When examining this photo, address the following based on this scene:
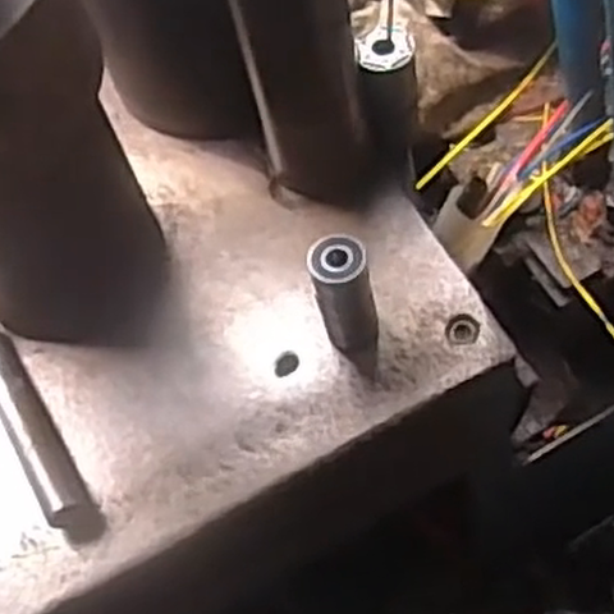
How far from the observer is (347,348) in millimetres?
568

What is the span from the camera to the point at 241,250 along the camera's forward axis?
2.018 ft

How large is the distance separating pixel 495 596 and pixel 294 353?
0.399 metres

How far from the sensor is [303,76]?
1.823ft

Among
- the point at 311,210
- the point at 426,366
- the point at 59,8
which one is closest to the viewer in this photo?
the point at 59,8

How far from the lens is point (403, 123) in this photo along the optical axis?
2.019 feet

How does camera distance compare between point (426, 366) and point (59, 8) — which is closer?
point (59, 8)

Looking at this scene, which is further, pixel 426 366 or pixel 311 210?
pixel 311 210

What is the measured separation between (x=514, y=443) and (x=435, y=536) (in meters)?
0.207

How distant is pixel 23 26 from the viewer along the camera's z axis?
16.78 inches

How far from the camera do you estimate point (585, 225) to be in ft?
2.259

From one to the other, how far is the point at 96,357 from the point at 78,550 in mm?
115

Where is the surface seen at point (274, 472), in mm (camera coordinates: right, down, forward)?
(-16, 90, 534)

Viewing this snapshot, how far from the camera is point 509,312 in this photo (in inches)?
28.35

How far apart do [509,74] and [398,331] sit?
11.92 inches

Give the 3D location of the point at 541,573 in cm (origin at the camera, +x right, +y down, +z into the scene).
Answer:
(21.8, 24.8, 87.8)

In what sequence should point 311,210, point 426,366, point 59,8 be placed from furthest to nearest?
point 311,210, point 426,366, point 59,8

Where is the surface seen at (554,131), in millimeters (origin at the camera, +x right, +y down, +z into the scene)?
(174, -124, 671)

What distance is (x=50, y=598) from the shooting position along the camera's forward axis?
0.522 meters

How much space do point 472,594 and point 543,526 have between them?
0.093 m

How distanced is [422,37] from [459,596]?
48.8 centimetres

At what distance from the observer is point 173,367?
0.576 meters
